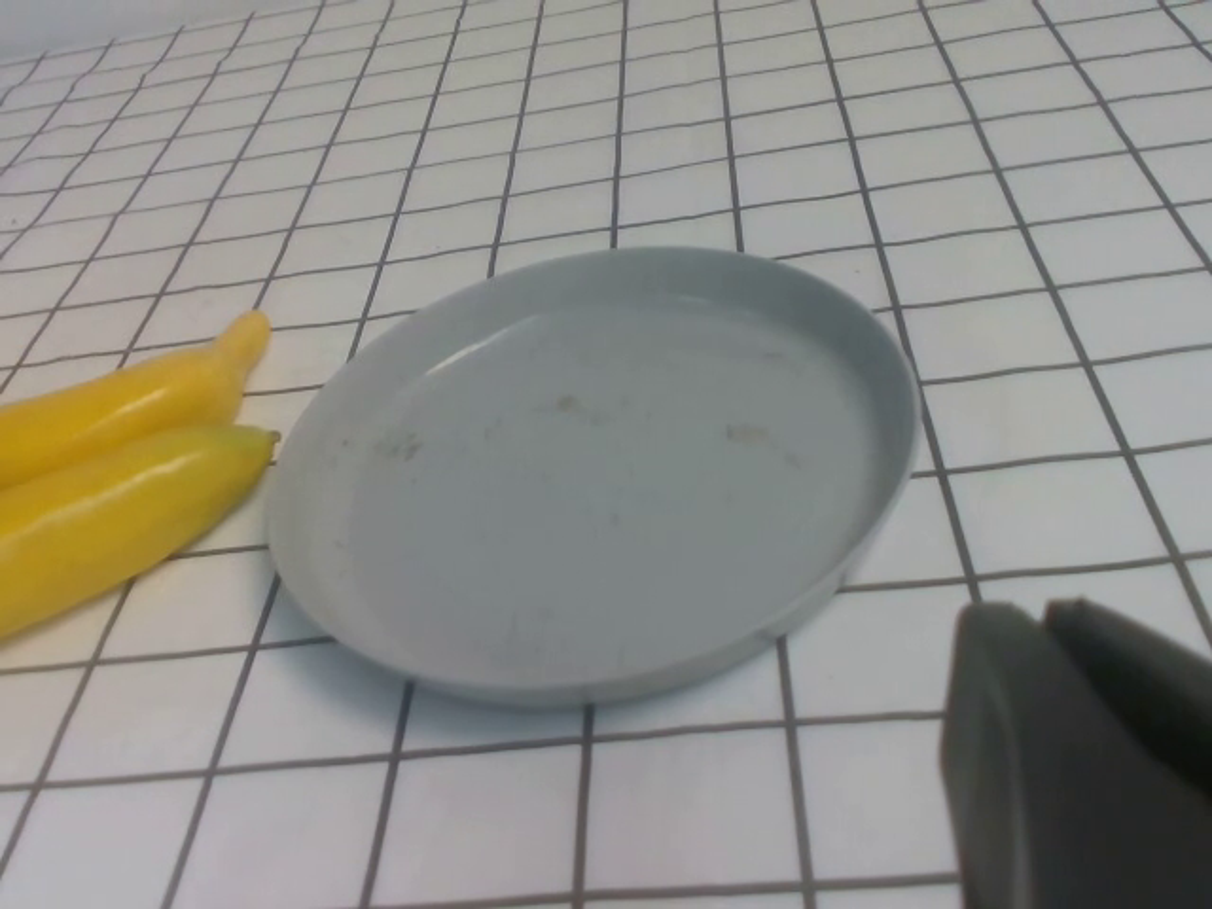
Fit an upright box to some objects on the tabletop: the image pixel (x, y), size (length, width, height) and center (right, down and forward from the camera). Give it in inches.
gray plate: [606, 476]; [7.3, 7.2, 0.6]; [-0.2, -0.1, 14.0] in

